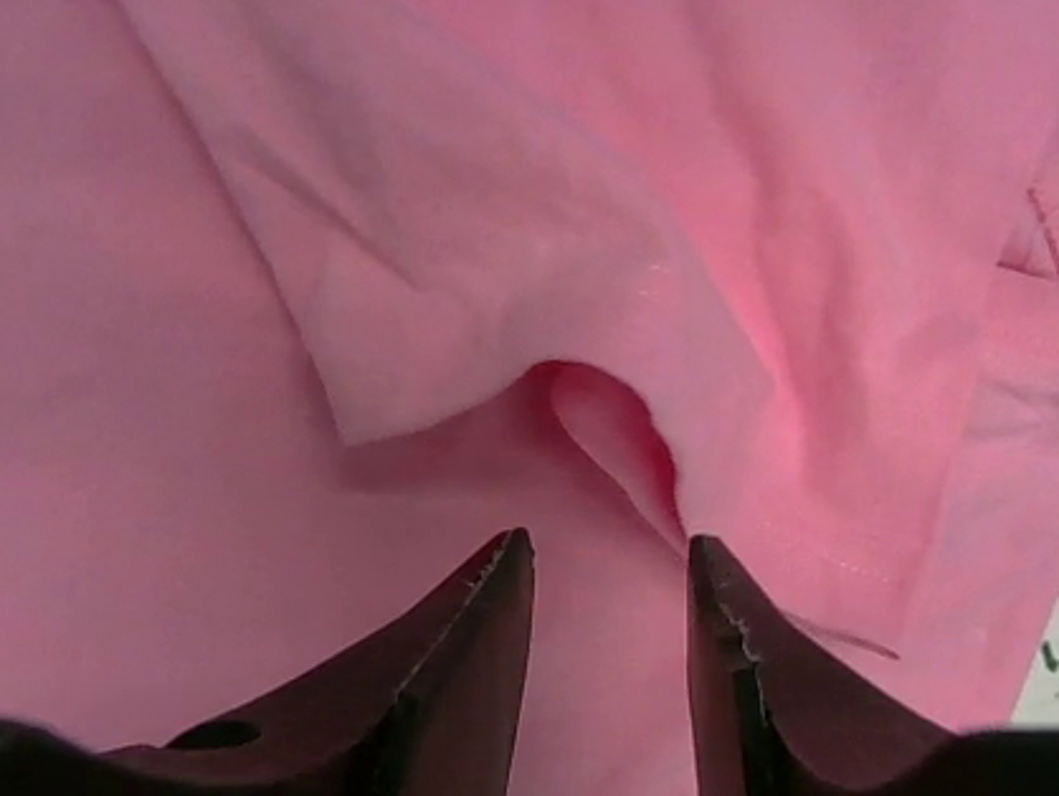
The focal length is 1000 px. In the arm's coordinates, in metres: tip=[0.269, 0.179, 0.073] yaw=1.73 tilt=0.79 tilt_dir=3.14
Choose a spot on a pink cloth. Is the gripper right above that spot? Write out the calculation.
Pink cloth: pixel (340, 201)
Where the gripper would land: (574, 501)
Error right in the image ~ -0.044 m
Error up in the image ~ 0.059 m
Image right, in the arm's axes = (cos(yaw), sin(yaw)) = (cos(1.73), sin(1.73)) = (-0.159, 0.987)
Image up, in the arm's axes = (-sin(yaw), cos(yaw)) = (-0.987, -0.159)
Move = error right * image right + error up * image up = -0.044 * (-0.159, 0.987) + 0.059 * (-0.987, -0.159) = (-0.051, -0.053) m
Goal = tip + move = (0.269, 0.179) + (-0.051, -0.053) = (0.218, 0.126) m
Length of the move = sqrt((-0.051)**2 + (-0.053)**2) = 0.074 m
Lined up (within 0.02 m)? 0.074 >= 0.02, so no
